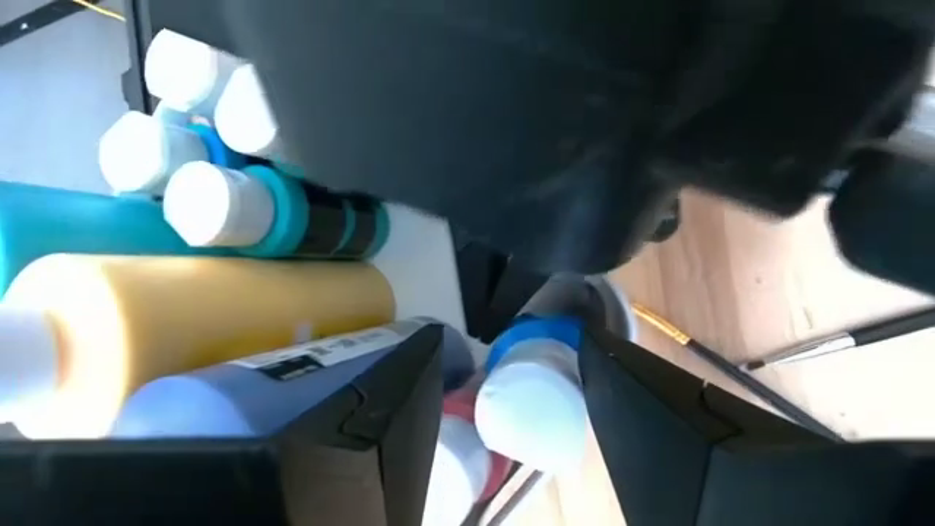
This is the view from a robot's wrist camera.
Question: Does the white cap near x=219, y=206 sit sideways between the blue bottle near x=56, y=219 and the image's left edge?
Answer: No

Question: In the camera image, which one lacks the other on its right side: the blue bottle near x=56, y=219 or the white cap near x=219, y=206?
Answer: The white cap

